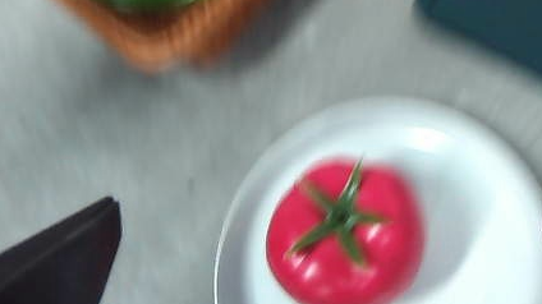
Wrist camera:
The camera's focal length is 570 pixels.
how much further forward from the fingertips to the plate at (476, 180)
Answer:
174 millimeters.
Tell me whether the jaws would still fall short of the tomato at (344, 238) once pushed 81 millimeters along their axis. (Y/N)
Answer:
Y.
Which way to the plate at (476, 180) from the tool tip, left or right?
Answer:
Right.
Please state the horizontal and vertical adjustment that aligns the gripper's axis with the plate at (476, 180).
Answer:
79 millimeters right / 98 millimeters down.
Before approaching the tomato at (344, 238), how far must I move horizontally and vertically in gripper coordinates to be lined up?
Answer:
5 millimeters right / 95 millimeters down.
